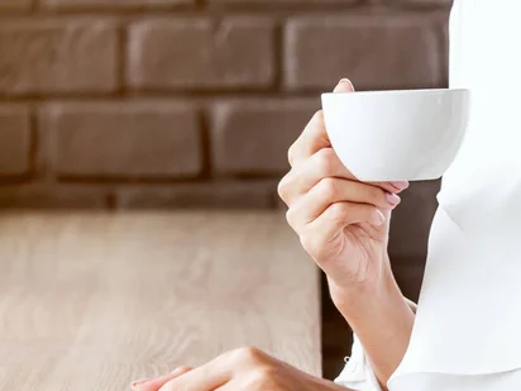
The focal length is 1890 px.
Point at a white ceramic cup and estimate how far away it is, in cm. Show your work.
Location: (396, 132)
Endpoints: (328, 133), (465, 130)
Apparent span = √((465 − 328)² + (133 − 130)²) = 137 px
True span ≈ 9.3 cm
Depth = focal length × true span / apparent span = 1890 × 9.3 / 137 = 128.3 cm
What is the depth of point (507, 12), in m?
1.597
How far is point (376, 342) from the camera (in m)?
1.622
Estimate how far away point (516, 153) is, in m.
1.537
